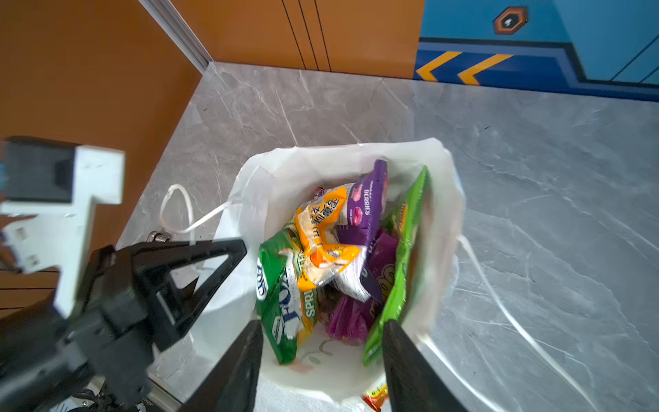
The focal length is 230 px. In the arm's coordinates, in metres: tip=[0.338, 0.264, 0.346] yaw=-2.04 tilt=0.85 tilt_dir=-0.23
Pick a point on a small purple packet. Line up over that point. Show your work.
Small purple packet: pixel (351, 317)
Where the gripper would land: (360, 305)
Gap right in the picture ≈ -0.011 m
Gap up in the picture ≈ -0.012 m
Picture right, in the arm's axes = (cos(yaw), sin(yaw)) = (cos(-2.04), sin(-2.04)) = (-0.452, -0.892)
Picture up, in the arm's axes = (-sin(yaw), cos(yaw)) = (0.892, -0.452)
Move = gap right × picture right + gap up × picture up = -0.011 × (-0.452, -0.892) + (-0.012) × (0.892, -0.452) = (-0.006, 0.015) m
Target = tip + move = (0.338, 0.264) + (-0.006, 0.015) = (0.332, 0.279) m
Length of the move = √((-0.006)² + 0.015²) = 0.016 m
Lined up before the move (within 0.02 m)? 0.016 < 0.02, so yes
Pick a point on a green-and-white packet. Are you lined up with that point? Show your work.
Green-and-white packet: pixel (281, 284)
Where the gripper would land: (360, 305)
Gap right in the picture ≈ -0.072 m
Gap up in the picture ≈ 0.020 m
Picture right, in the arm's axes = (cos(yaw), sin(yaw)) = (cos(-2.04), sin(-2.04)) = (-0.452, -0.892)
Picture up, in the arm's axes = (-sin(yaw), cos(yaw)) = (0.892, -0.452)
Move = gap right × picture right + gap up × picture up = -0.072 × (-0.452, -0.892) + 0.020 × (0.892, -0.452) = (0.050, 0.055) m
Target = tip + move = (0.338, 0.264) + (0.050, 0.055) = (0.388, 0.319) m
Length of the move = √(0.050² + 0.055²) = 0.074 m
Lined up (within 0.02 m)? 0.074 ≥ 0.02, so no
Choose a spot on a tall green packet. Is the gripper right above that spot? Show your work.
Tall green packet: pixel (403, 256)
Where the gripper would land: (360, 305)
Gap right in the picture ≈ 0.046 m
Gap up in the picture ≈ 0.040 m
Picture right, in the arm's axes = (cos(yaw), sin(yaw)) = (cos(-2.04), sin(-2.04)) = (-0.452, -0.892)
Picture up, in the arm's axes = (-sin(yaw), cos(yaw)) = (0.892, -0.452)
Move = gap right × picture right + gap up × picture up = 0.046 × (-0.452, -0.892) + 0.040 × (0.892, -0.452) = (0.015, -0.059) m
Target = tip + move = (0.338, 0.264) + (0.015, -0.059) = (0.353, 0.205) m
Length of the move = √(0.015² + (-0.059)²) = 0.061 m
Lined up (within 0.02 m)? 0.061 ≥ 0.02, so no
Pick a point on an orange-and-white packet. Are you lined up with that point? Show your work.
Orange-and-white packet: pixel (320, 243)
Where the gripper would land: (360, 305)
Gap right in the picture ≈ -0.029 m
Gap up in the picture ≈ 0.055 m
Picture right, in the arm's axes = (cos(yaw), sin(yaw)) = (cos(-2.04), sin(-2.04)) = (-0.452, -0.892)
Picture up, in the arm's axes = (-sin(yaw), cos(yaw)) = (0.892, -0.452)
Move = gap right × picture right + gap up × picture up = -0.029 × (-0.452, -0.892) + 0.055 × (0.892, -0.452) = (0.062, 0.001) m
Target = tip + move = (0.338, 0.264) + (0.062, 0.001) = (0.400, 0.265) m
Length of the move = √(0.062² + 0.001²) = 0.062 m
Lined up (within 0.02 m)? 0.062 ≥ 0.02, so no
